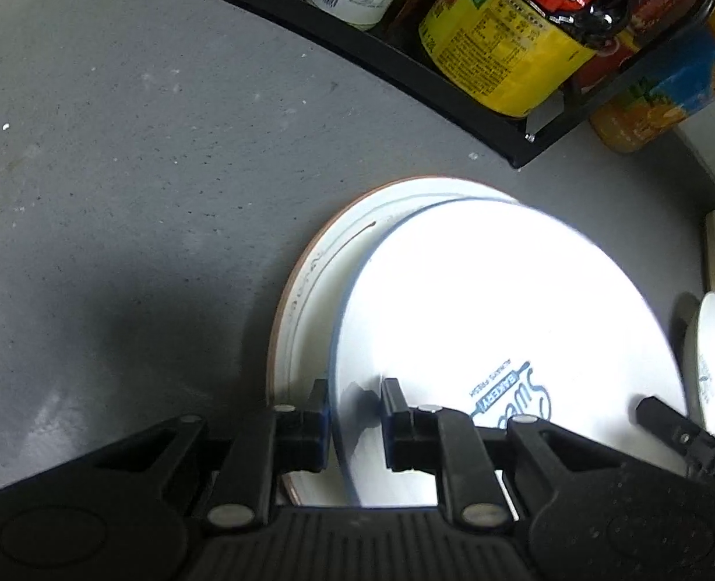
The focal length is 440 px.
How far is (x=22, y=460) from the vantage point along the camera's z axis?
0.127 m

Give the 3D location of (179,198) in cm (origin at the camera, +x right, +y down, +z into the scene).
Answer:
(-8.1, -4.2, 18.4)

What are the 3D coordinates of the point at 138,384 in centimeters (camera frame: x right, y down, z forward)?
(-8.8, 3.8, 15.7)

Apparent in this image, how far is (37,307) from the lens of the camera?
0.478 ft

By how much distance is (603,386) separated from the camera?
0.672 feet

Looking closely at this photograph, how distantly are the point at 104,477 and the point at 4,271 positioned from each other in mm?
139

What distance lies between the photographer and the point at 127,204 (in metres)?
0.173

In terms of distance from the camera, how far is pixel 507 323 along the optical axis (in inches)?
8.00

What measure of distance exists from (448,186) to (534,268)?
60 mm

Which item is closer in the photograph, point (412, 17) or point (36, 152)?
point (36, 152)

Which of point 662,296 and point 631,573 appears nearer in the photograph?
point 631,573

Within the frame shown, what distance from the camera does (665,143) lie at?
403mm

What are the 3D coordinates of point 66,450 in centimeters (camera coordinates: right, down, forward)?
(-11.6, 6.4, 13.6)

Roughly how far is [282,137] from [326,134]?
0.025 meters

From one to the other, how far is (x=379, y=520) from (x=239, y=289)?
141 mm

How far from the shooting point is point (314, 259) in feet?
0.523

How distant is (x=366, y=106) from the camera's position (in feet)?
0.797

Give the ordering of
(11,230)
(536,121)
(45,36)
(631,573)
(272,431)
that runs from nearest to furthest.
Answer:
(631,573) → (272,431) → (11,230) → (45,36) → (536,121)

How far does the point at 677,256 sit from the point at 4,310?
550 mm

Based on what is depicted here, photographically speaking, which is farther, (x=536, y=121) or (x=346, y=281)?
(x=536, y=121)

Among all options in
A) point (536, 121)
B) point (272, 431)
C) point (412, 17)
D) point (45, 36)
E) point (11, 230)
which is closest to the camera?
point (272, 431)

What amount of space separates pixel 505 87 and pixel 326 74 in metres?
0.108

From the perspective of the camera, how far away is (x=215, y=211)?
18.9cm
